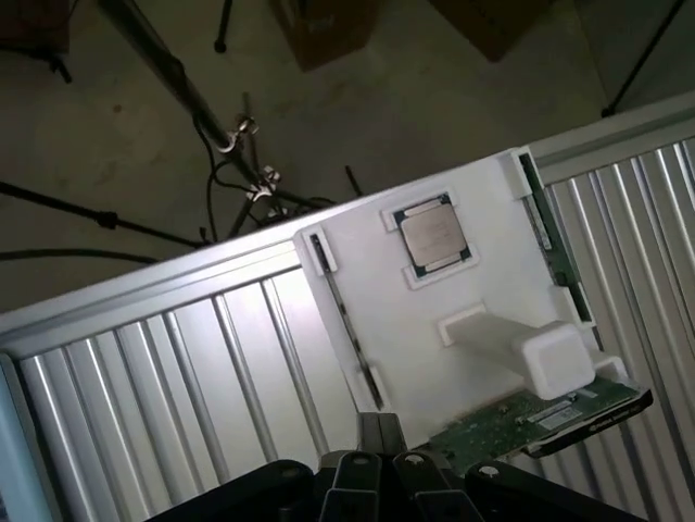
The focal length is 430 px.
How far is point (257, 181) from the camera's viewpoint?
2.499 ft

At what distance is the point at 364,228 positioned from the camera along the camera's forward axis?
32.7cm

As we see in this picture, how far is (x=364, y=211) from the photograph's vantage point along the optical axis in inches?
12.90

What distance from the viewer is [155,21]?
1.17m

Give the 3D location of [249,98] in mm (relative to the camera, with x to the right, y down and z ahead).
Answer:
(-269, -462, 1175)

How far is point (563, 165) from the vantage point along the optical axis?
0.34 meters

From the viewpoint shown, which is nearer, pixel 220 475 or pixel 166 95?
pixel 220 475

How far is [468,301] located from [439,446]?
0.355 feet

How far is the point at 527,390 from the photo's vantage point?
1.064 feet

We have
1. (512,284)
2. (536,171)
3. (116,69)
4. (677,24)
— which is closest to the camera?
(536,171)

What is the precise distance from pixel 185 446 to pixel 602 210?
0.38 meters

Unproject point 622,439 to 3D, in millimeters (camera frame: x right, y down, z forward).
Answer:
(227, 143, 347)

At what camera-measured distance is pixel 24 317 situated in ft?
1.04

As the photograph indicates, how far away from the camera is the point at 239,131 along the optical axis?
512 mm

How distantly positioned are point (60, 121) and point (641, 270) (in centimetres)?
134.8

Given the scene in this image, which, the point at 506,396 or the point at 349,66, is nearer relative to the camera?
the point at 506,396

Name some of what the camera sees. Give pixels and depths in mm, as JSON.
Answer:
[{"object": "processor chip", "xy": [436, 234], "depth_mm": 320}]

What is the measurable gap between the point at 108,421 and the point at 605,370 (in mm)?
373
